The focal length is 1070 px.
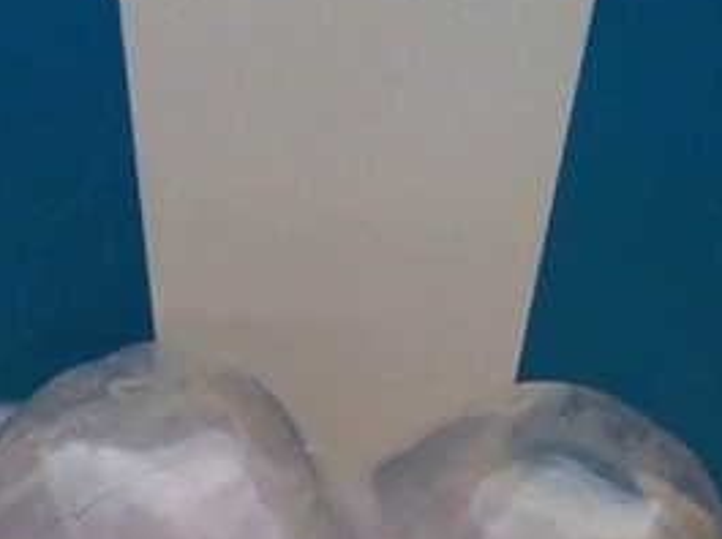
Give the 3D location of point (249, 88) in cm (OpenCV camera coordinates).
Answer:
(-3.1, -4.9, 29.5)

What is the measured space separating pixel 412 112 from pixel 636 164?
2.72 inches

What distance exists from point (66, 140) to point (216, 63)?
5.0 cm

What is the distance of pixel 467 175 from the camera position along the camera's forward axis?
0.318 meters

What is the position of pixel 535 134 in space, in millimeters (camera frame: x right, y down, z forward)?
(49, -38, 310)

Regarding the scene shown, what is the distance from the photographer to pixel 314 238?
329 mm

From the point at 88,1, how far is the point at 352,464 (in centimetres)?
19.7

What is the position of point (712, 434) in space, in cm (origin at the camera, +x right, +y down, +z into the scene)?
(13.1, 6.2, 39.7)

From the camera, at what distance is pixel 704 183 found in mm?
324

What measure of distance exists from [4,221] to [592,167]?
0.175 meters

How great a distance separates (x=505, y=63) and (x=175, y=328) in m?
0.136

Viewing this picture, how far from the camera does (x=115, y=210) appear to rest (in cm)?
31.9

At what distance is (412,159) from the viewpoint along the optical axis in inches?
12.34

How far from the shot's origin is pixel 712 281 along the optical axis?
1.146 ft

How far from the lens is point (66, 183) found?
31.1cm

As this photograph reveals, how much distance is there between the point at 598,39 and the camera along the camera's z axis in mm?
293

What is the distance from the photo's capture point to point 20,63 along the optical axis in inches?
11.30

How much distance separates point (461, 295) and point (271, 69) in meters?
0.100
